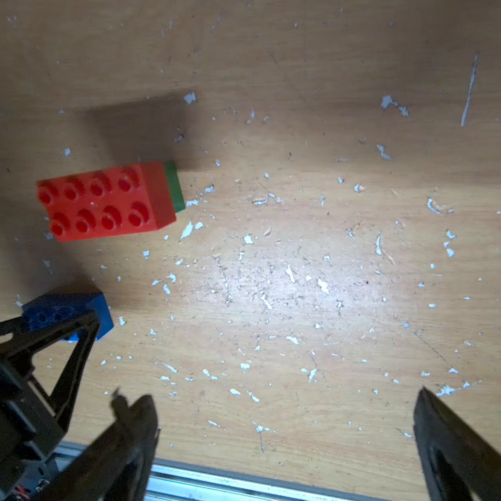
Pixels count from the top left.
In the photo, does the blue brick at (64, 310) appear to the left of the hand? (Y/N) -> Y
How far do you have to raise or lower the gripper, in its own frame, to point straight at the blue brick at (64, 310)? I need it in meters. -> down 0.051 meters
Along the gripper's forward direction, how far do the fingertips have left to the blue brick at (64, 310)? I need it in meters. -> 0.113 meters
